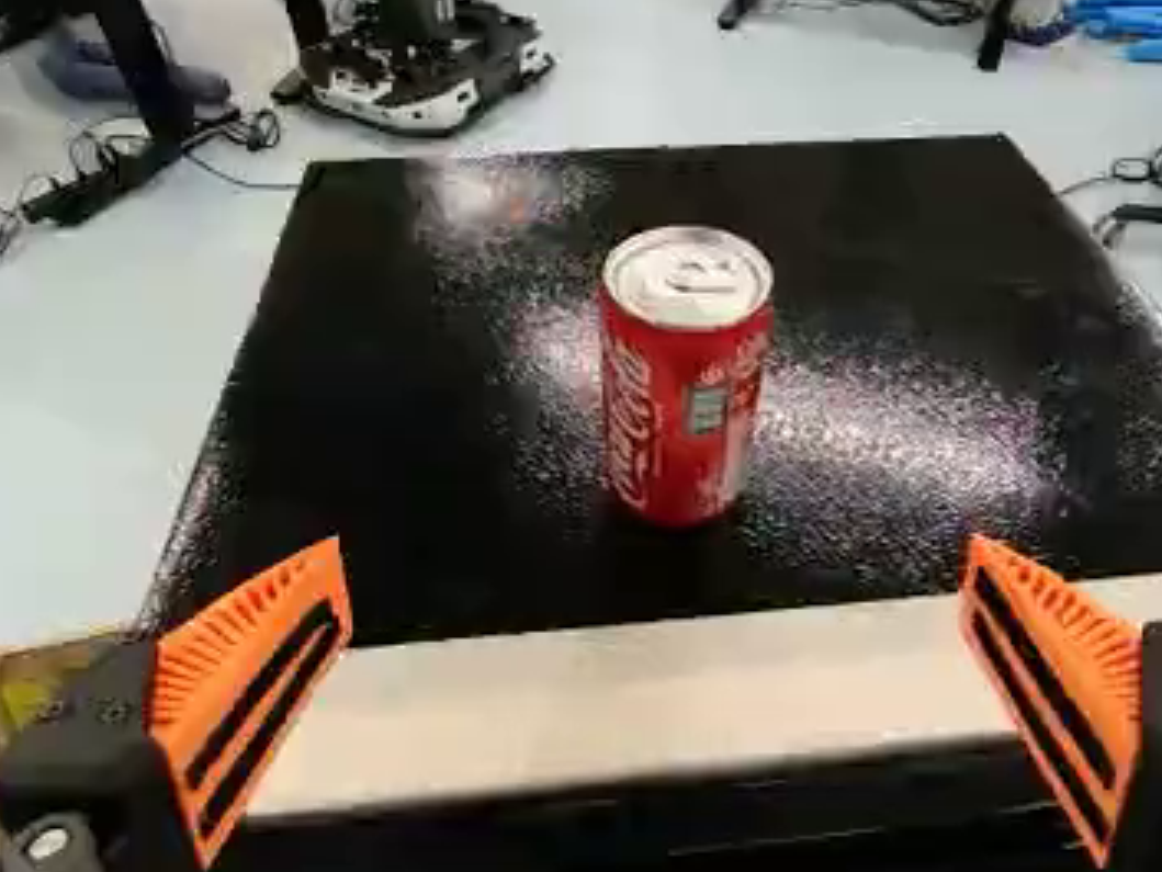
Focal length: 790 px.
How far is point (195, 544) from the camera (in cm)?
29.8
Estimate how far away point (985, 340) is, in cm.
39.3
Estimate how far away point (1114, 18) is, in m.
2.668
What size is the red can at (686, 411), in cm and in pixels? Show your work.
Actual size: about 11.1 cm
Edge pixels: (686, 228), (686, 524)
Size in pixels = 524 - 228 = 296 px
